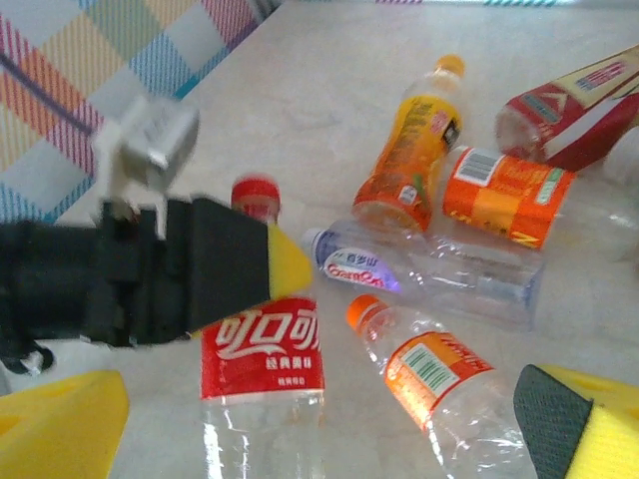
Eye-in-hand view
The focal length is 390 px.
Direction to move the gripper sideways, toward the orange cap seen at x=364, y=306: right.
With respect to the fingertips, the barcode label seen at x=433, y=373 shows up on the right side of the frame.
